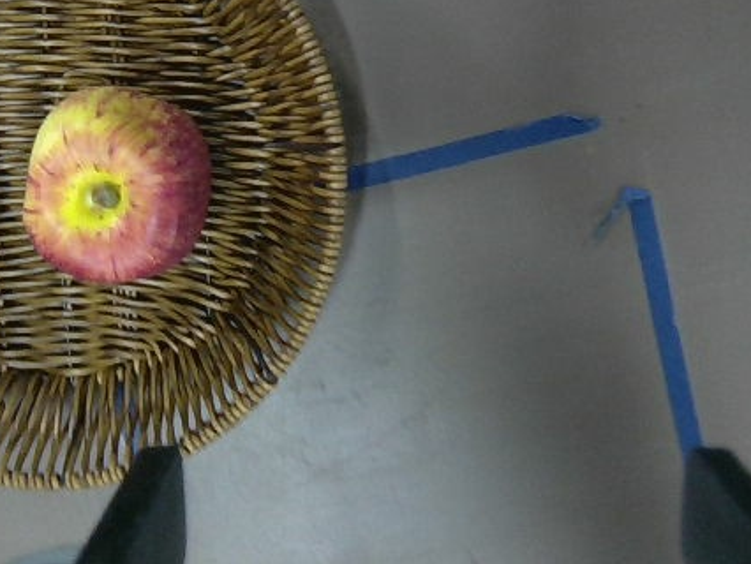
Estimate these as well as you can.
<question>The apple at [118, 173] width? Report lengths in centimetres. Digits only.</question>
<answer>6.1</answer>
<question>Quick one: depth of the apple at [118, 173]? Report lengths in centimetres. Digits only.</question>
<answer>27.6</answer>
